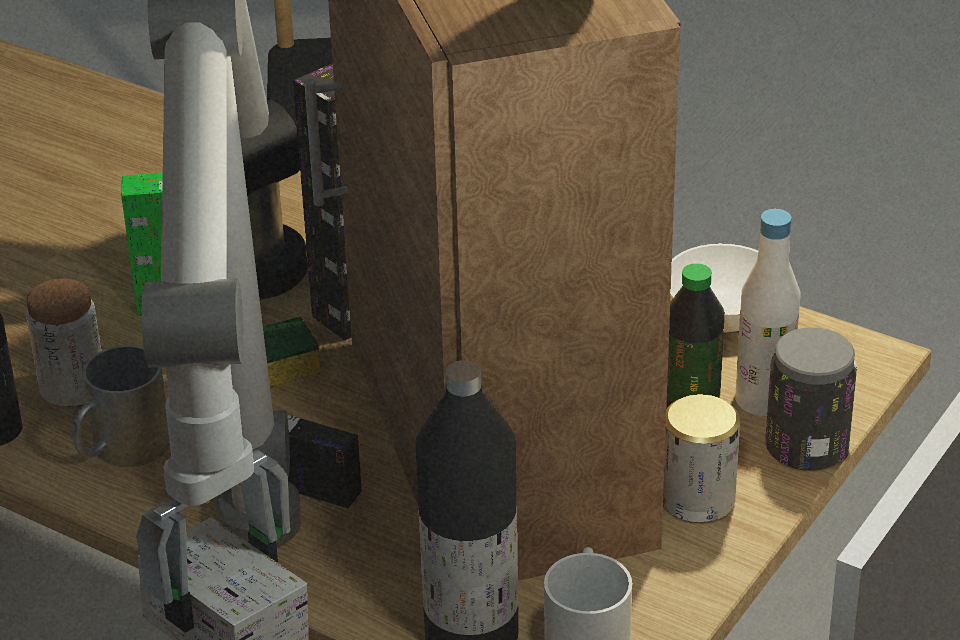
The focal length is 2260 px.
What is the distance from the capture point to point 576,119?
6.179 feet

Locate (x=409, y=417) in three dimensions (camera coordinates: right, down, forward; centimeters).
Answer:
(-6.9, 9.6, 221.6)

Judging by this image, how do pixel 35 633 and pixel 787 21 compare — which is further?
pixel 787 21

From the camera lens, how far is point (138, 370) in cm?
234.2

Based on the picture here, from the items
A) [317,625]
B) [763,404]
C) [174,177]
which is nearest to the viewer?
[174,177]

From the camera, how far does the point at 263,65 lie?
4.662 m

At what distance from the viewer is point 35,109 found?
113.94 inches

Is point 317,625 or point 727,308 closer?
point 317,625

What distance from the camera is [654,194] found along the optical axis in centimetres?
195.3

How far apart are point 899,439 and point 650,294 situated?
5.706 ft

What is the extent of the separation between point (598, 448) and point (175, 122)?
1.868 feet

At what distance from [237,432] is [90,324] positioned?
66.7 centimetres

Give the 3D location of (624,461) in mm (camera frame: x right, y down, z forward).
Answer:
(136, 133, 2125)

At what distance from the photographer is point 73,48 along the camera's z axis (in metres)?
4.735

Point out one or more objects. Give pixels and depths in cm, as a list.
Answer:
- box (324, 462): 224.0 cm

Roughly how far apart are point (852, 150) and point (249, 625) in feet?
9.151

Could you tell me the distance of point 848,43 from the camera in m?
4.684

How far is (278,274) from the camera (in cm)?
253.7
